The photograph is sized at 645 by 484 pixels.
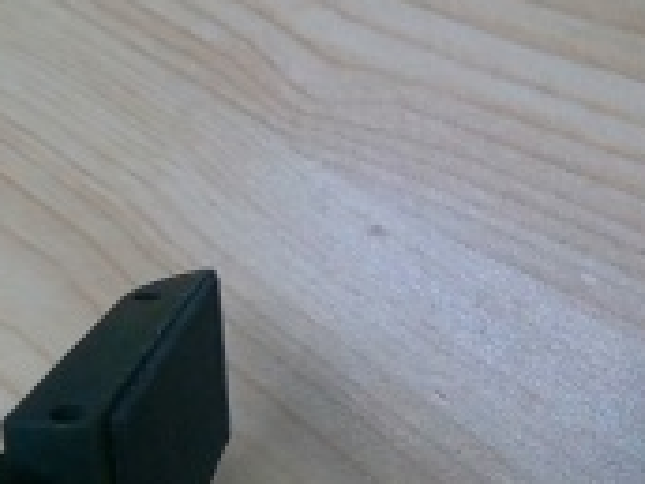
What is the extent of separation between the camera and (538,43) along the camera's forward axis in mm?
140

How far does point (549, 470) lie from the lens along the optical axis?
0.332ft

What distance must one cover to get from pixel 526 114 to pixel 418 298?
38 mm

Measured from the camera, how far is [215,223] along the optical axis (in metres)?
0.129

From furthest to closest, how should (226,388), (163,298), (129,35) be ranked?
(129,35)
(226,388)
(163,298)

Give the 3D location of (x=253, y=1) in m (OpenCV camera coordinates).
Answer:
(-0.012, -0.044, 0.155)

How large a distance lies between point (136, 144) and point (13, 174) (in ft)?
0.067

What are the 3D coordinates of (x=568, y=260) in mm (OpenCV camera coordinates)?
(36, 3, 117)

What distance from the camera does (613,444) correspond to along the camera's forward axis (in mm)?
102

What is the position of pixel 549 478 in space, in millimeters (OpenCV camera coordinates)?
(29, 30, 101)

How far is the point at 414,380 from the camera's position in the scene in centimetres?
11.0

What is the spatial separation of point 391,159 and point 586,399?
49 millimetres

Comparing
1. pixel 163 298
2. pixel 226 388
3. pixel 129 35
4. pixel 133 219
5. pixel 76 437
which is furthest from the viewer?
pixel 129 35

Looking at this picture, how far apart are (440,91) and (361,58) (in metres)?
0.016

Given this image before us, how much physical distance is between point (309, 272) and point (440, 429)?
0.103ft

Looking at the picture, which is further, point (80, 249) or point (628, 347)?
point (80, 249)

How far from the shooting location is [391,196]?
0.417 ft

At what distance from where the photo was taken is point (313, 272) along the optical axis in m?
0.122

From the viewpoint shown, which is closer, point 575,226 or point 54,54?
point 575,226

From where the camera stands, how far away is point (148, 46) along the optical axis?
15.2cm

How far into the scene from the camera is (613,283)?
11.4cm

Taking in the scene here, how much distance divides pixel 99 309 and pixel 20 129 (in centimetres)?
4.0

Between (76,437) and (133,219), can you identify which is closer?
(76,437)
